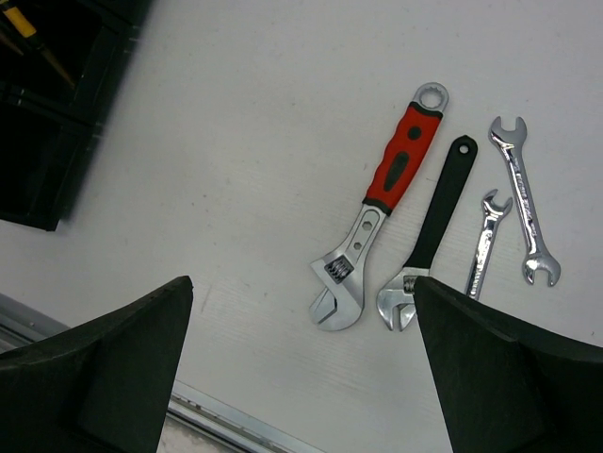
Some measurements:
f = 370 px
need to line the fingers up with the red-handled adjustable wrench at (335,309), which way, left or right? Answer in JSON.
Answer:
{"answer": "right"}
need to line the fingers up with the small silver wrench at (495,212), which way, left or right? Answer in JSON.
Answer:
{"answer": "right"}
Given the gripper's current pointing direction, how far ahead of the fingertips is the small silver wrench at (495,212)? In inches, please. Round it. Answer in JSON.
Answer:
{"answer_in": 6}
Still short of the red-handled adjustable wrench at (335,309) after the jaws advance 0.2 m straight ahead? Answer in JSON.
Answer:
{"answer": false}
